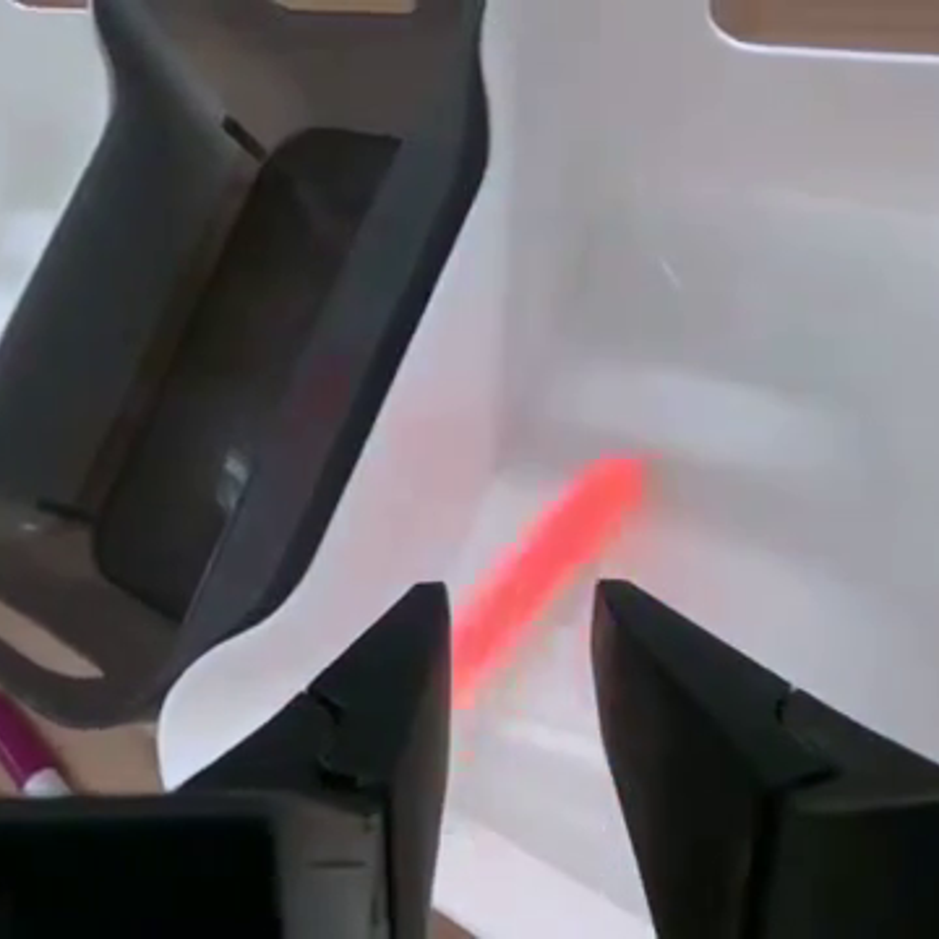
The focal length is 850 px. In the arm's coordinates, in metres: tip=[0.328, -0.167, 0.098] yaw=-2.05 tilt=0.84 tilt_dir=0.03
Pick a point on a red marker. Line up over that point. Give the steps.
Red marker: at (543, 554)
Spot straight below the gripper: (708, 686)
Error right in the image ≈ -0.036 m
Error up in the image ≈ 0.034 m
Image right, in the arm's axes = (cos(yaw), sin(yaw)) = (cos(-2.05), sin(-2.05)) = (-0.461, -0.887)
Image up, in the arm's axes = (-sin(yaw), cos(yaw)) = (0.887, -0.461)
Move = error right × image right + error up × image up = -0.036 × (-0.461, -0.887) + 0.034 × (0.887, -0.461) = (0.047, 0.016) m
Goal = tip + move = (0.328, -0.167) + (0.047, 0.016) = (0.375, -0.151) m
Length of the move = √(0.047² + 0.016²) = 0.050 m
Already lined up (within 0.02 m)? 0.050 ≥ 0.02, so no
